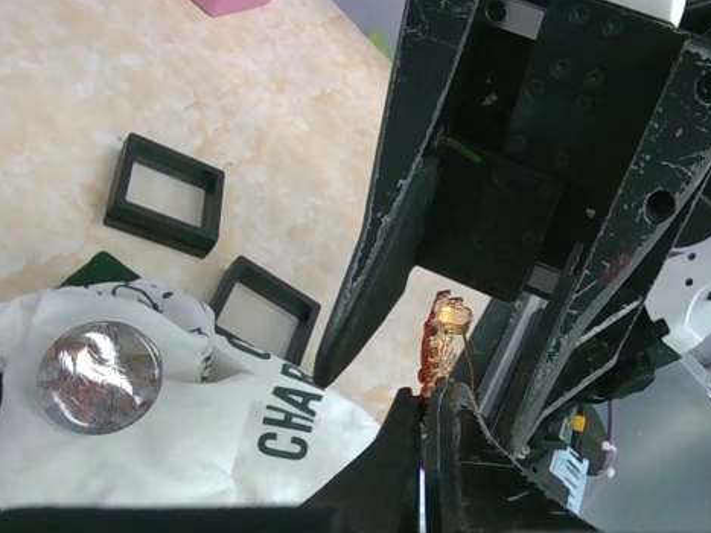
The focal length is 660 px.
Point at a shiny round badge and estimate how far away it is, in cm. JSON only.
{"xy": [99, 378], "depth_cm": 24.5}
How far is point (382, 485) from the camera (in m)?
0.09
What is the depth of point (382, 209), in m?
0.18
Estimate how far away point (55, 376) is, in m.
0.23
